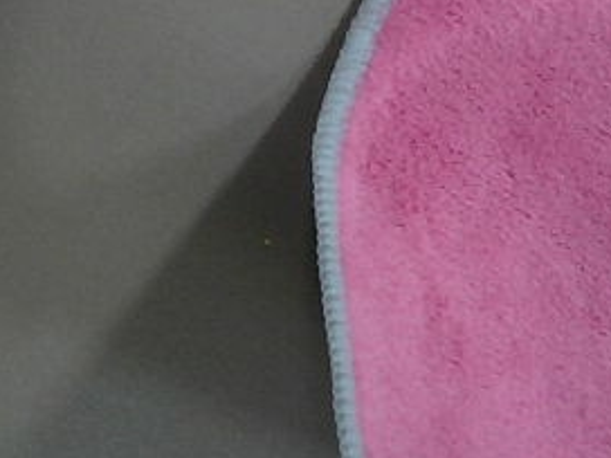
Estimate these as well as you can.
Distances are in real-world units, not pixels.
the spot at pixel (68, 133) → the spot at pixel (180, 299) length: 1.8 inches.
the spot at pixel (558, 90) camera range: 10.5 inches.
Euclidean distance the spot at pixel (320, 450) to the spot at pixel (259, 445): 0.7 inches.
